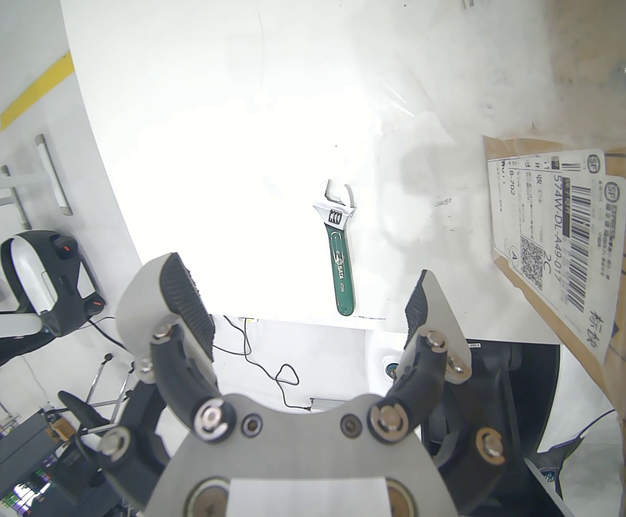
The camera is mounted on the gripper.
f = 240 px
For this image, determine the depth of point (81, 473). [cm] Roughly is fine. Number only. 153
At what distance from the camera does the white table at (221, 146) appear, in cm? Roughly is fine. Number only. 25
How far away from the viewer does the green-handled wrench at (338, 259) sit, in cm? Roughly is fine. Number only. 25
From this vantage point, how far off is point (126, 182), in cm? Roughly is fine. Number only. 32
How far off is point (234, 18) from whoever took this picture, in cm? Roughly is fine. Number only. 20
